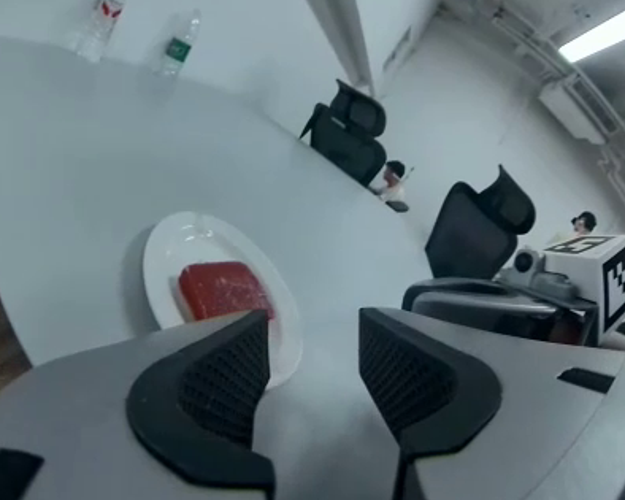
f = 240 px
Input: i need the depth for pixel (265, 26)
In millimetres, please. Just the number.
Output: 713
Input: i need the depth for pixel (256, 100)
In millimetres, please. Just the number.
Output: 1110
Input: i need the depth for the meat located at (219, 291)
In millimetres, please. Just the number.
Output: 180
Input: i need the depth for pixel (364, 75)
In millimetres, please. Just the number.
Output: 2093
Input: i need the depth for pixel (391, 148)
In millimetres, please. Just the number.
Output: 3211
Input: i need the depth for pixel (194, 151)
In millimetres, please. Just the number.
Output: 335
